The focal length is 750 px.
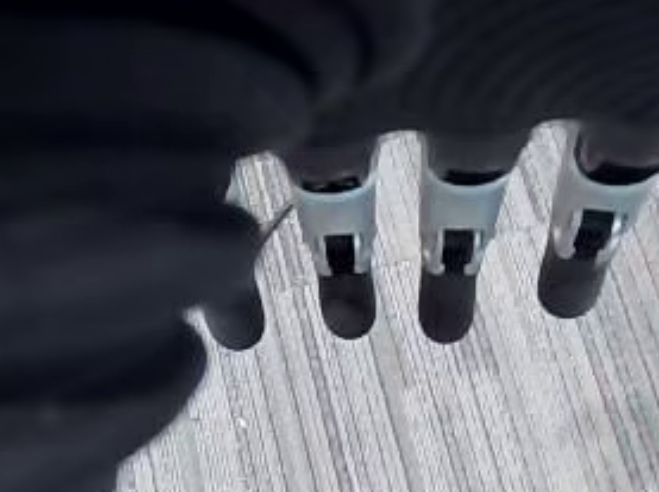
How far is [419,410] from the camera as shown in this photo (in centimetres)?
61.2

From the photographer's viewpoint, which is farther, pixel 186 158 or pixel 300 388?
pixel 300 388

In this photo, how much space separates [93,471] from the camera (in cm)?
6.1

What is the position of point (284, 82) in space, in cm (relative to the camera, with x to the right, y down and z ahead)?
(-0.4, -1.3, 6.7)

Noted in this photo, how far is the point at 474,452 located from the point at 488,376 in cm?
6.6

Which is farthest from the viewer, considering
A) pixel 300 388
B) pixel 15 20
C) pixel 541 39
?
pixel 300 388

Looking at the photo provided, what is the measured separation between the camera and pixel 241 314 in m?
0.36

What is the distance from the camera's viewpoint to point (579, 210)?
0.784 feet

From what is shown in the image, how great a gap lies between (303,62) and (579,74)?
3.9cm

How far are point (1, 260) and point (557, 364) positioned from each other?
2.006ft

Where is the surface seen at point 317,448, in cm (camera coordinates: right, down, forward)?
(-1.0, 16.8, 61.0)

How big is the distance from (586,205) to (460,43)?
0.547 feet

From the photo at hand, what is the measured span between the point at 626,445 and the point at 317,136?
56.3 cm

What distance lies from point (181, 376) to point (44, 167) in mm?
22

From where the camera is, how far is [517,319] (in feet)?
2.10

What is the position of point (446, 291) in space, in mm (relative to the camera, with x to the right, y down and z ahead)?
(56, 22, 364)

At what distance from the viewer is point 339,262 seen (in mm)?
206

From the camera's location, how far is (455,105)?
0.305ft

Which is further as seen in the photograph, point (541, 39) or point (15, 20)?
point (541, 39)

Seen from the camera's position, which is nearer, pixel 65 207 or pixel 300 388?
pixel 65 207

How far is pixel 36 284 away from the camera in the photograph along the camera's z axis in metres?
0.05

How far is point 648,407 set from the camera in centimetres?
59.2

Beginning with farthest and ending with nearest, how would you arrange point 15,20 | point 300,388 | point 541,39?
1. point 300,388
2. point 541,39
3. point 15,20
